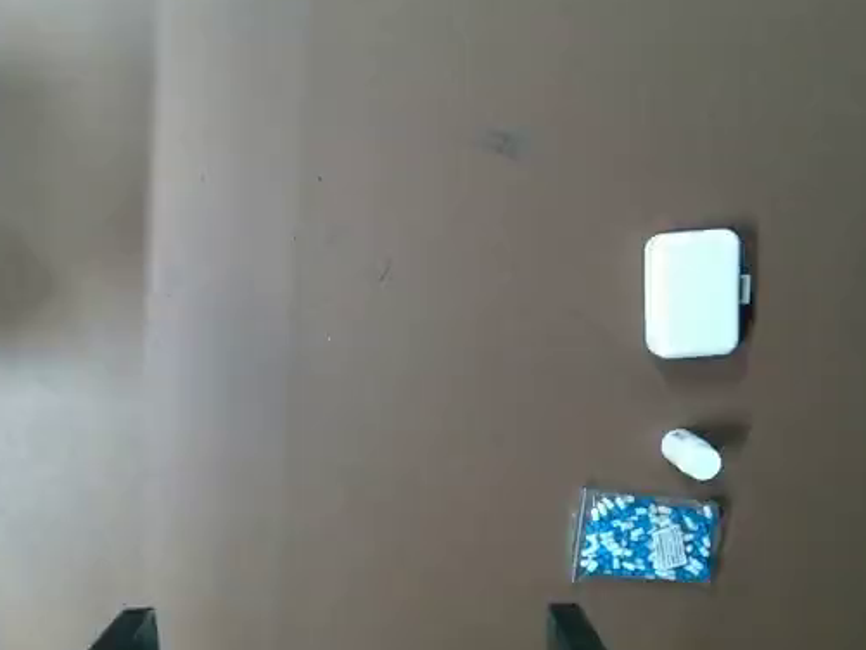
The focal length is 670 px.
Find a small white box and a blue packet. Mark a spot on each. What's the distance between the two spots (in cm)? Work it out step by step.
Small white box: pixel (697, 287), depth ≈ 56.6 cm
Blue packet: pixel (628, 535), depth ≈ 63.6 cm
Difference across the image ≈ 22.9 cm
Depth difference = 63.6 - 56.6 = 7.0 cm
Total distance = √(difference across the image² + depth difference²) = √(22.9² + 7.0²) = 23.9 cm
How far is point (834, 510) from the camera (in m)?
0.640
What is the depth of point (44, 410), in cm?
62.5
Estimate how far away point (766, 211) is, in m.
0.589
